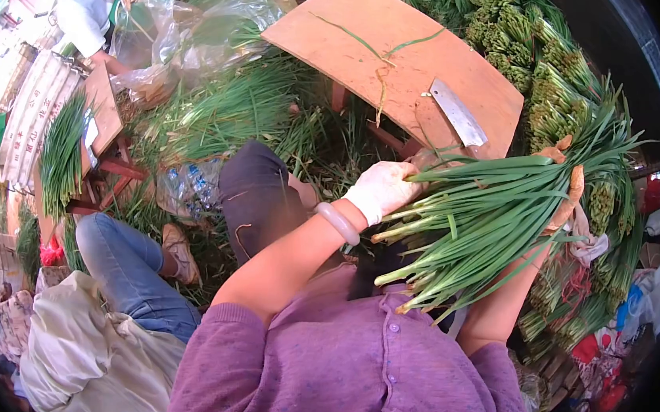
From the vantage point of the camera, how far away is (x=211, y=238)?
794mm

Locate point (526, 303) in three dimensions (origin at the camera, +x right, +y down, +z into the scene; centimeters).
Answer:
(62.6, 32.0, 54.0)

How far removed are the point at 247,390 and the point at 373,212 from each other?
0.255 metres

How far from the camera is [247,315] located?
23.9 centimetres

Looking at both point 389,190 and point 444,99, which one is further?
point 444,99

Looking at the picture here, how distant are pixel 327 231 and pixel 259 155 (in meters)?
0.224

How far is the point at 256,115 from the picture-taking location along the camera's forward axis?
73.5 cm

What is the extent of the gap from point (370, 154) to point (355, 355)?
2.331 feet

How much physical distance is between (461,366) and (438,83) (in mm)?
562

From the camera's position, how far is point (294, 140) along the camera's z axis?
30.04 inches

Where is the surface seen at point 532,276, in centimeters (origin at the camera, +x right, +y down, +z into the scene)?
(29.9, 10.9, 25.6)

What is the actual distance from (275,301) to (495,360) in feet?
1.028

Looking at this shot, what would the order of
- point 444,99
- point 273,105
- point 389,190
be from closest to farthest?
point 389,190
point 444,99
point 273,105

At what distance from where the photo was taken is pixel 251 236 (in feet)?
1.360

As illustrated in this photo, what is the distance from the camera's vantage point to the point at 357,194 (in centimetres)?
32.8

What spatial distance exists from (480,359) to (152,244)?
32.93 inches

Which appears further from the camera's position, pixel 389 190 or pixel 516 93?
pixel 516 93

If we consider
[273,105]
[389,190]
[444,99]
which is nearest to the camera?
[389,190]

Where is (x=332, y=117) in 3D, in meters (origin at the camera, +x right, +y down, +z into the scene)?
(0.012, -0.302, 0.800)

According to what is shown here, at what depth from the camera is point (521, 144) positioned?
565mm

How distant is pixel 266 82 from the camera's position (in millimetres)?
726

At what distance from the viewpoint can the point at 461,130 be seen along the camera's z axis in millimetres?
469

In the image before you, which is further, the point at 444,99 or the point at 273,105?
the point at 273,105
